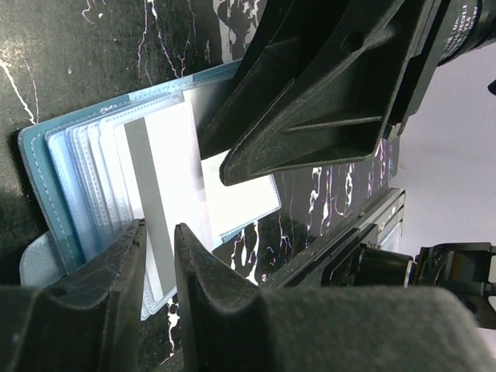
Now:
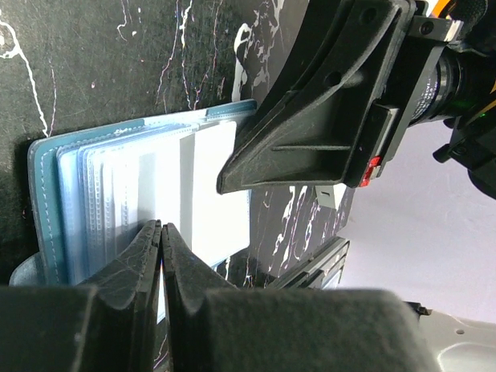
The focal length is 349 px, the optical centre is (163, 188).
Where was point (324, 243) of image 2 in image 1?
[374, 196]
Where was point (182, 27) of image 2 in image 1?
[151, 0]
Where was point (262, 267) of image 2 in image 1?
[298, 226]
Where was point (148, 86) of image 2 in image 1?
[127, 62]
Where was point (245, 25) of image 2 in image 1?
out of view
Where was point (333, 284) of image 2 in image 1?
[394, 238]
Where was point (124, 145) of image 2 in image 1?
[112, 121]
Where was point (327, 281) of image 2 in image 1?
[386, 235]
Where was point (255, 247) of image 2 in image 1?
[285, 207]
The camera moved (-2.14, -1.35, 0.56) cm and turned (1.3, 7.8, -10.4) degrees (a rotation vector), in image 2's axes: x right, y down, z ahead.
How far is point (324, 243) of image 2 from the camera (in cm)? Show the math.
In image 1: (374, 196)
Lens distortion: small
With the camera's turn undone = (374, 196) rotated by (-1.3, -7.8, 10.4) degrees = (309, 234)
Disparity in x = 309 − 324 = -15 px
Pixels from centre = 309 − 163 = 146 px
Depth = (focal length × move right − pixels from centre × move ahead) / disparity = (349 × (-2.14) − 146 × 0.56) / (-15) = (-746.86 − 81.76) / (-15) = -828.62 / (-15) = 55.2 cm
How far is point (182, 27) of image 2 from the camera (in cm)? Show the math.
In image 1: (151, 0)
Lens distortion: small
With the camera's turn undone = (151, 0) rotated by (-1.3, -7.8, 10.4) degrees = (137, 5)
Disparity in x = 137 − 182 = -45 px
Pixels from centre = 137 − 163 = -26 px
Depth = (focal length × move right − pixels from centre × move ahead) / disparity = (349 × (-2.14) − (-26) × 0.56) / (-45) = (-746.86 − (-14.56)) / (-45) = -732.3 / (-45) = 16.3 cm
